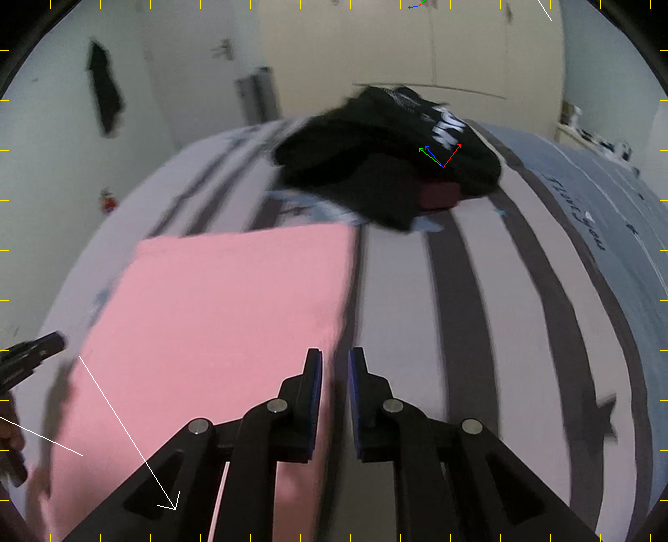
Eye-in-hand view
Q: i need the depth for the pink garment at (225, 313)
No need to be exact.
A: 19 cm
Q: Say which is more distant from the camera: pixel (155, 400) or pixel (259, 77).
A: pixel (259, 77)
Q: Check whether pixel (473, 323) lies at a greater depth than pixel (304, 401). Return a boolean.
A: true
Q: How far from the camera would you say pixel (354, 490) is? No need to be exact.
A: 11 cm
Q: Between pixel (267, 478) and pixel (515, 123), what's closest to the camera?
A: pixel (267, 478)
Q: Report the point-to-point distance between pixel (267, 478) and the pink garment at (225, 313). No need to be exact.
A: 16 cm
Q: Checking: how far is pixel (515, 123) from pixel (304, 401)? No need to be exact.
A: 163 cm
